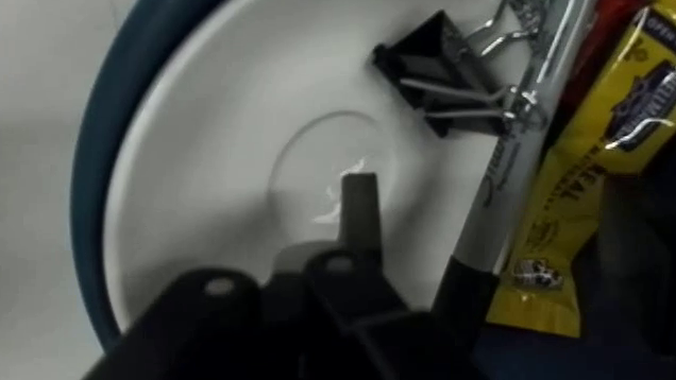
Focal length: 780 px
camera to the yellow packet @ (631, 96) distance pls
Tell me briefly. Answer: It's about 196 mm away.
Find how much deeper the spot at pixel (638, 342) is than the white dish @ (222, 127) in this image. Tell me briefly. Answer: Around 47 mm, I think.
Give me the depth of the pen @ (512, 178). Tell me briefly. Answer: Close to 200 mm.
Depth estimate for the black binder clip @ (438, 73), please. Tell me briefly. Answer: The depth is 186 mm.
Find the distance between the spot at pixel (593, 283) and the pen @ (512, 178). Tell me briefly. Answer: 54 mm
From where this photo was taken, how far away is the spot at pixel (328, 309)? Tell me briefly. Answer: Estimated at 115 mm.
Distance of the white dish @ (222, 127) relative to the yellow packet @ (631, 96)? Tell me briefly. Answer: It's about 103 mm.
